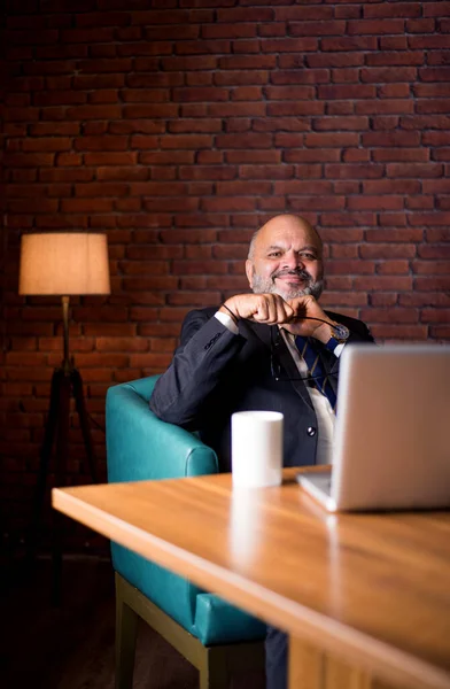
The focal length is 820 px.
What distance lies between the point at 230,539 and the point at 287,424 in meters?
1.07

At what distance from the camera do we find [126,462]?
6.84 ft

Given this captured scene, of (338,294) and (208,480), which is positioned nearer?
(208,480)

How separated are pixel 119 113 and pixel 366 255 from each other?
1290 mm

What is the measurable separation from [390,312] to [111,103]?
158 centimetres

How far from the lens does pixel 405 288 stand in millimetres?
3668

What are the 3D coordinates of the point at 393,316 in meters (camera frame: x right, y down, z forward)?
(0.76, -0.13, 3.68)

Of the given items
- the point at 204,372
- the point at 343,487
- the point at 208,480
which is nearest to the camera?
the point at 343,487

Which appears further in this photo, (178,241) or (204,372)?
(178,241)

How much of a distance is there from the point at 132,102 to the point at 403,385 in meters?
2.90

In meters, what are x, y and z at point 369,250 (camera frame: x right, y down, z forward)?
(0.65, -0.42, 3.67)

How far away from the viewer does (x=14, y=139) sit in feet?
12.3

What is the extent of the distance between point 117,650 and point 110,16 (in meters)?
2.77

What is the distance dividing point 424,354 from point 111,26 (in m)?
3.06

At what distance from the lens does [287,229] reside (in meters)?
2.67

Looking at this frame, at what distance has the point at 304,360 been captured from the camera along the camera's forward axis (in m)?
2.39

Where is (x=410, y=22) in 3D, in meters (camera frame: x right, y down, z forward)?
(0.82, -1.43, 3.62)

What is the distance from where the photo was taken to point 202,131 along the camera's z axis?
369 cm

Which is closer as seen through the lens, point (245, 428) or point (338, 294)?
point (245, 428)

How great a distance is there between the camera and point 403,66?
3.63 meters

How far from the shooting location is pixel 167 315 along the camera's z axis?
12.3 ft

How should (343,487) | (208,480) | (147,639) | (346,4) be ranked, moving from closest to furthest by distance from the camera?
(343,487)
(208,480)
(147,639)
(346,4)

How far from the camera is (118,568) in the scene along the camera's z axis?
216cm
